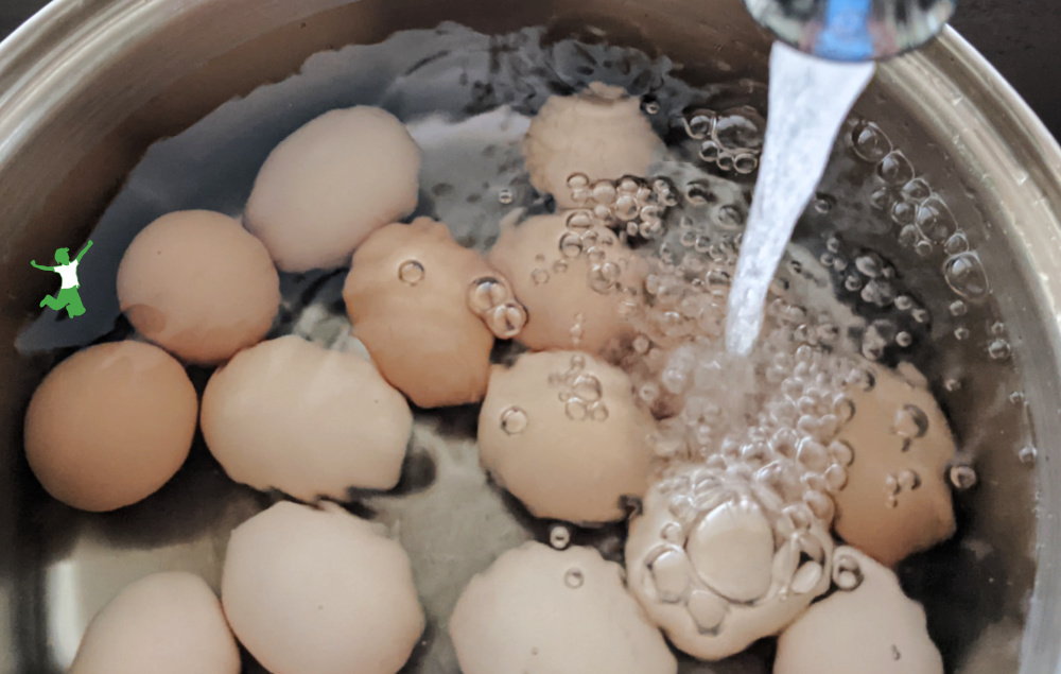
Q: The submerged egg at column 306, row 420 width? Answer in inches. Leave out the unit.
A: 1.6
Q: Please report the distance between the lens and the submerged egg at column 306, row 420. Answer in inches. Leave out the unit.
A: 10.2
